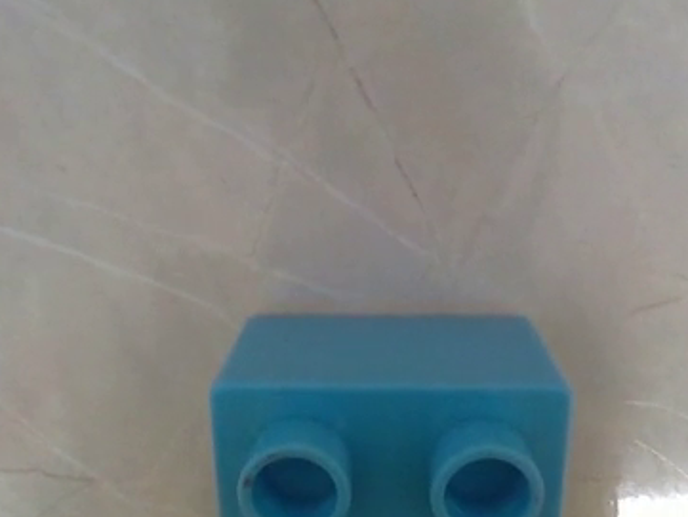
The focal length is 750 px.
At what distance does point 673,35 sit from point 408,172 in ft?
0.10

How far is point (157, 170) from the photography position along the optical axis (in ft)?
0.26

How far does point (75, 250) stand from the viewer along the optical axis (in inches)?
3.22

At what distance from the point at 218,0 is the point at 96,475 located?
5.5 cm

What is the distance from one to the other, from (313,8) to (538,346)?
0.130ft

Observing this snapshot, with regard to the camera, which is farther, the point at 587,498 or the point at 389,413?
the point at 587,498

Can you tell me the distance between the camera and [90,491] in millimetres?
89

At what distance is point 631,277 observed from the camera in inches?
3.17

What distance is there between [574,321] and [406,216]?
2.2cm

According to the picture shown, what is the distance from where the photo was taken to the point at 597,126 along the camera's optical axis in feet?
0.25

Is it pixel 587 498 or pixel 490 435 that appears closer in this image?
pixel 490 435

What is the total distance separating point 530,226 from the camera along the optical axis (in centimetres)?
8.0

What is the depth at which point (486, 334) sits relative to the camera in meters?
0.08

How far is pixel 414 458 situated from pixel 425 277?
23 millimetres

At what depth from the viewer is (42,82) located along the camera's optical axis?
0.08m

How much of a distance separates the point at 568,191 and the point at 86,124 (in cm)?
5.0

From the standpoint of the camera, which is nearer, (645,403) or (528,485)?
(528,485)

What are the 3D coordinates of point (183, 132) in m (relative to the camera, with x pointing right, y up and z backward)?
(-0.016, 0.013, -0.079)

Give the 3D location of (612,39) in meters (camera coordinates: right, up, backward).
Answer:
(0.027, 0.022, -0.075)

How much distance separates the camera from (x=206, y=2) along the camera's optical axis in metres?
0.08

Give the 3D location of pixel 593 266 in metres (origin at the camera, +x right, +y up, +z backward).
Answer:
(0.027, -0.001, -0.080)
